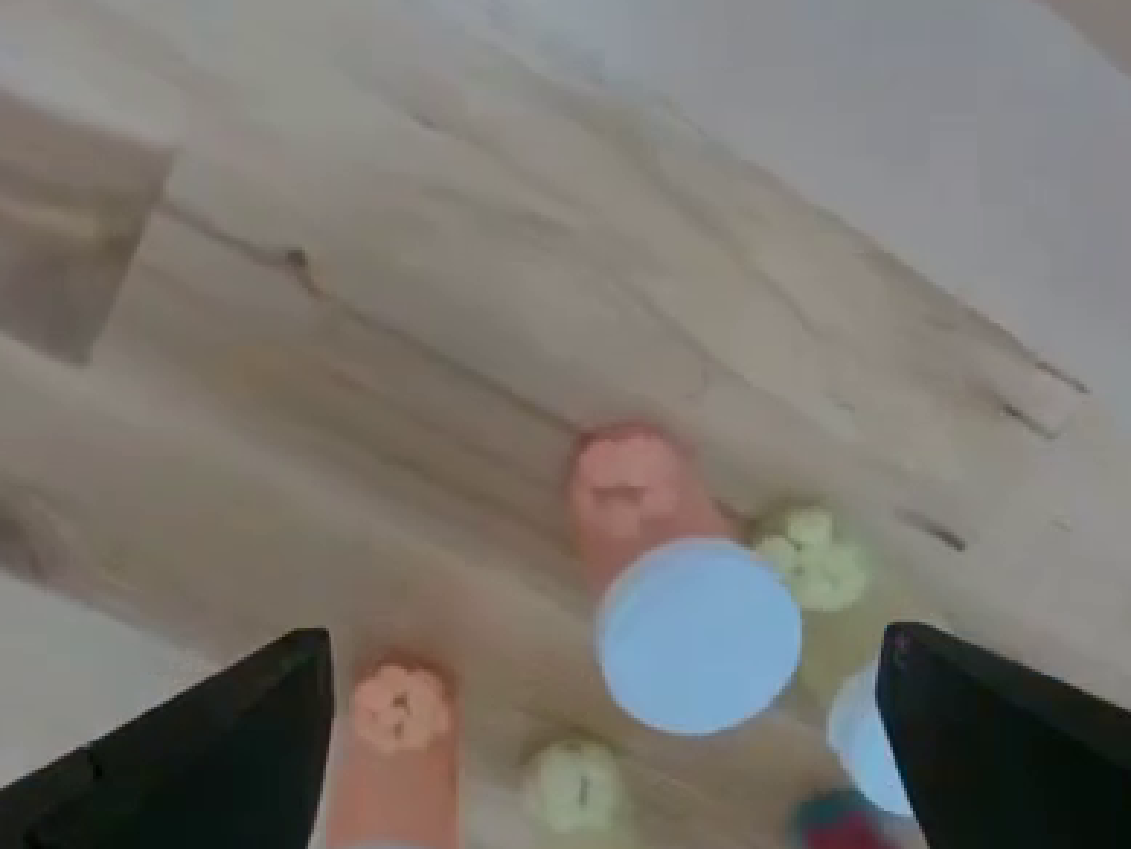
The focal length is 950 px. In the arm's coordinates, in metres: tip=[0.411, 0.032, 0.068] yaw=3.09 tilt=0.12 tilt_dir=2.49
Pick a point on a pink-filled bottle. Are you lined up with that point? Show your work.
Pink-filled bottle: pixel (702, 635)
Going straight down, the gripper lands at: (587, 608)
Offset right in the image ≈ 0.014 m
Offset up in the image ≈ -0.003 m
Image right, in the arm's axes = (cos(yaw), sin(yaw)) = (cos(3.09), sin(3.09)) = (-0.999, 0.052)
Image up, in the arm's axes = (-sin(yaw), cos(yaw)) = (-0.052, -0.999)
Move = offset right × image right + offset up × image up = 0.014 × (-0.999, 0.052) + (-0.003) × (-0.052, -0.999) = (-0.014, 0.004) m
New position = tip + move = (0.411, 0.032) + (-0.014, 0.004) = (0.397, 0.036) m
Distance to move = √((-0.014)² + 0.004²) = 0.015 m
Lined up (within 0.02 m)? 0.015 < 0.02, so yes
